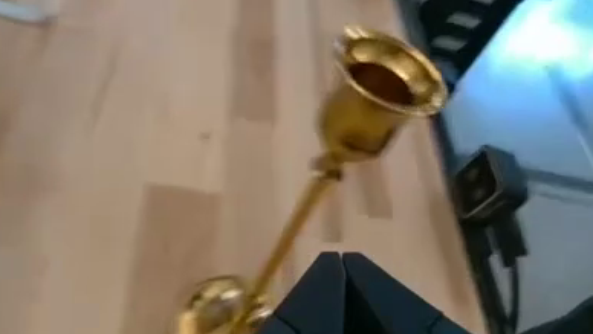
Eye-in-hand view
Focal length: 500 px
Give me the range from the camera to pixel (144, 214).
A. 0.076 metres
B. 0.157 metres
C. 0.324 metres
C
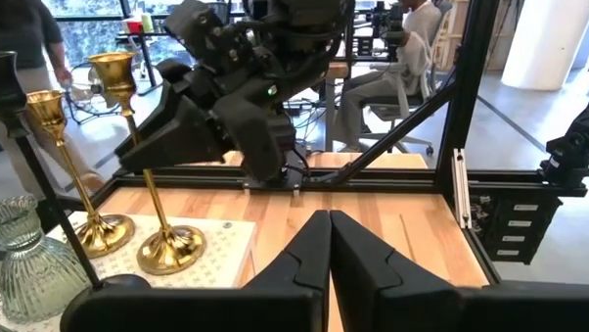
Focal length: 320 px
Give me the range from the camera to pixel (208, 97).
A. 0.056 metres
B. 0.122 metres
C. 0.267 metres
C
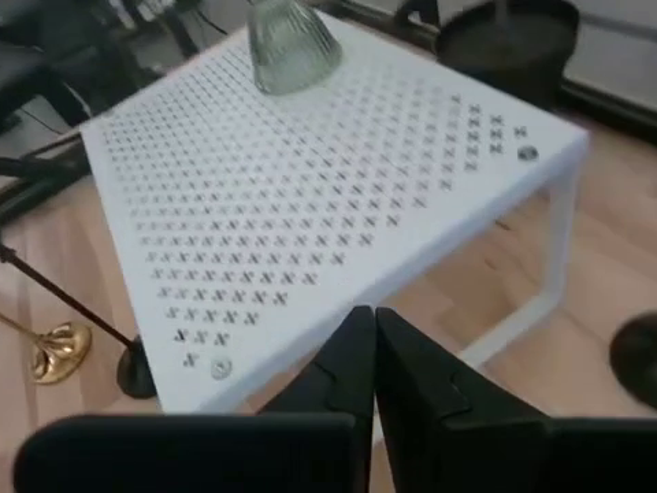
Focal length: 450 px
Give me the range from the camera to pixel (586, 80).
A. 0.427 metres
B. 0.268 metres
A
